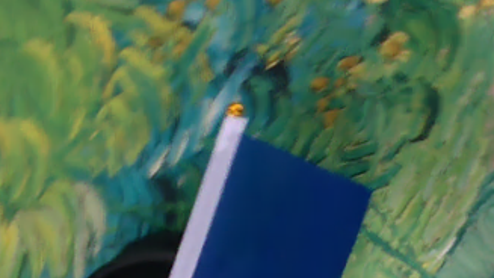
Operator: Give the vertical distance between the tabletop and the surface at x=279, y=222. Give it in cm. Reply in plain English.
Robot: It's 7.3 centimeters up.
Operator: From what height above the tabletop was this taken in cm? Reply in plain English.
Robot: It's 45.1 centimeters up.
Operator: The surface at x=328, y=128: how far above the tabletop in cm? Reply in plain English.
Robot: Its height is 0.0 centimeters.
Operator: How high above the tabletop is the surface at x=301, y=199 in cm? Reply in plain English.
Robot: It's 6.4 centimeters up.
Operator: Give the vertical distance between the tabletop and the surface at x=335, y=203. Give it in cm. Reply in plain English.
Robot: Its height is 4.2 centimeters.
